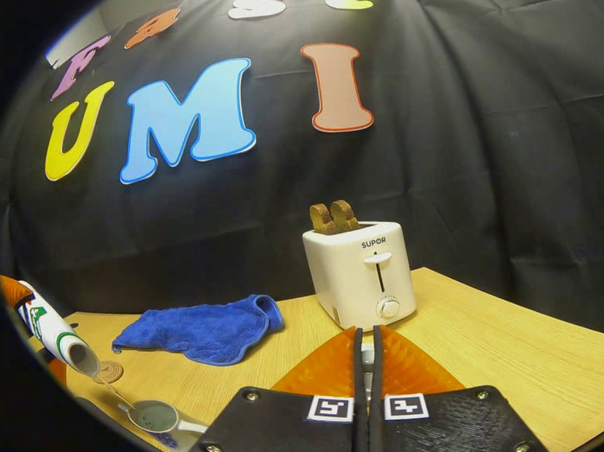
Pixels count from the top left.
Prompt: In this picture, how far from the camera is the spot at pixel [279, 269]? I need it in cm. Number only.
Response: 58.7

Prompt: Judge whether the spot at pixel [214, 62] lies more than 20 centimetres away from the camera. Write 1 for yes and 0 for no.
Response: 1

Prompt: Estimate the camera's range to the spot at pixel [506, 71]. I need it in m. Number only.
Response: 0.296

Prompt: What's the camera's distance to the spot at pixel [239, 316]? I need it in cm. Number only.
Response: 44.7

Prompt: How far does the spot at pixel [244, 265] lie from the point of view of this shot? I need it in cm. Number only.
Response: 57.6

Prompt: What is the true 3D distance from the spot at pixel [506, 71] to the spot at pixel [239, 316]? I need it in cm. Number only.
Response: 78.7

